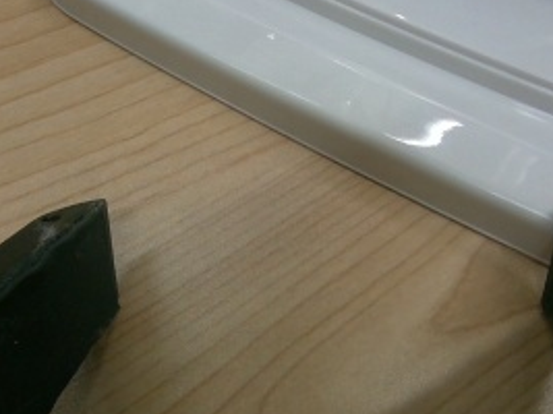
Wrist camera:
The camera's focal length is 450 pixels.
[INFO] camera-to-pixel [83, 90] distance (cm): 12.6
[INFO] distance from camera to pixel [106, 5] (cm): 12.7
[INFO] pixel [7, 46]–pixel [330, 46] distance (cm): 9.5
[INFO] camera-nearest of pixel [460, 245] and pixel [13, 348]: pixel [13, 348]
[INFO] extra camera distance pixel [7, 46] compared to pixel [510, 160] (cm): 3.4
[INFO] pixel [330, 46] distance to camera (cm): 12.0
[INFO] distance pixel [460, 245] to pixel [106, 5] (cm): 11.4
